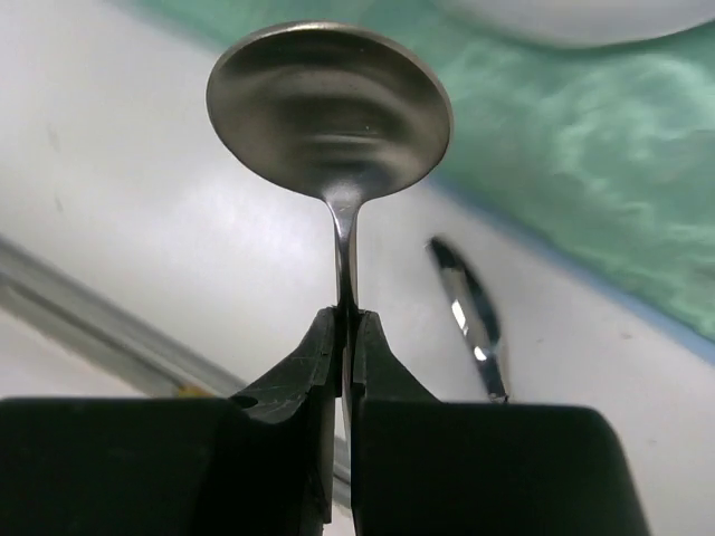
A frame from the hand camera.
Question: Is point <649, 286> more distant from the camera than 0.5 m?
Answer: No.

Question: Measure how far point <647, 180> and point <398, 350> are from each other.
Answer: 0.162 m.

Question: Based on this photo, what's the distance between point <646, 436> and point <622, 296>?
Answer: 0.099 m.

Question: How far apart, point to point, are point <248, 292> and point <472, 141>?
Answer: 0.157 m.

Question: Find out if point <248, 292> is farther than 0.4 m from the camera
Answer: No.

Question: Which is nearer to the camera, would you say: point <646, 436> or point <472, 141>?
Answer: Point <472, 141>.

